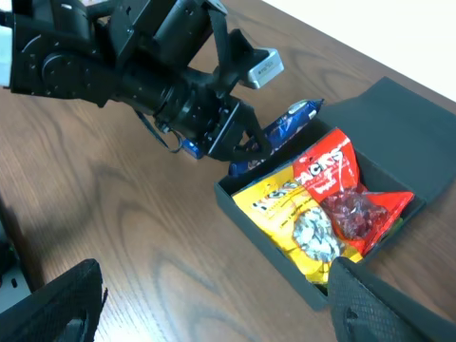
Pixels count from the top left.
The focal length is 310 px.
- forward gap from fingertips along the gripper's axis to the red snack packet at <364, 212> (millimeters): 267
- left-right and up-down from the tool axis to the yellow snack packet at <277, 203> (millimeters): 84 right; 134 down
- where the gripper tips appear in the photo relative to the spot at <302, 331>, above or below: above
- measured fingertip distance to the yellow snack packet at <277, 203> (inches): 12.4
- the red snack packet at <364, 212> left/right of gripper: right
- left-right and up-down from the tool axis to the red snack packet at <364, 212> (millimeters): 197 right; 144 down
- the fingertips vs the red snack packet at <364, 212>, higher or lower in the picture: lower
